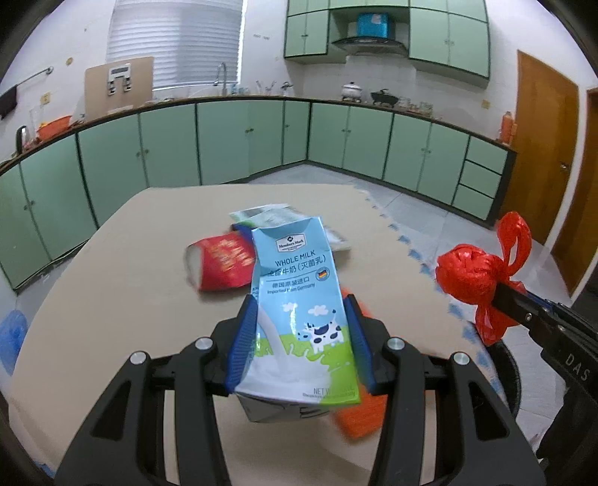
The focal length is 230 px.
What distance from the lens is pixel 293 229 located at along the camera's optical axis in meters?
0.148

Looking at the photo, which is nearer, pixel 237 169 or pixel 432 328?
pixel 432 328

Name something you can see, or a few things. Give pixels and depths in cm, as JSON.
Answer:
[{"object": "milk carton", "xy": [299, 318], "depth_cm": 11.3}]

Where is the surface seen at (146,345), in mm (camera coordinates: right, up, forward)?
(-149, -96, 168)

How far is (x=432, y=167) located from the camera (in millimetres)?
1745

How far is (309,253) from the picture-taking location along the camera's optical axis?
139 millimetres

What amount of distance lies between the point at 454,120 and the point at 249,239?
2.616 meters

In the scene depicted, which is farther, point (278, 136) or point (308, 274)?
point (278, 136)

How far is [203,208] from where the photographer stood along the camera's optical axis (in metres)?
0.398

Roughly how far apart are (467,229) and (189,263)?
198.7 centimetres

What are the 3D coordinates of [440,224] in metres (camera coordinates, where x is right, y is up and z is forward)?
(1.085, 0.163, 1.557)

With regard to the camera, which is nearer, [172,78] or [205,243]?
[205,243]

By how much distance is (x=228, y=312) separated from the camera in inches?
8.45

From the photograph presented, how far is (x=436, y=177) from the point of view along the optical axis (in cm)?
176.4

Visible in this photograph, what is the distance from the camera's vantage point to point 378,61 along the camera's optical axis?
1.940 m

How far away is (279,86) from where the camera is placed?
7.718 ft

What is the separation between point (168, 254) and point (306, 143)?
8.142 feet

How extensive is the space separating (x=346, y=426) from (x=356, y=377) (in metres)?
0.091
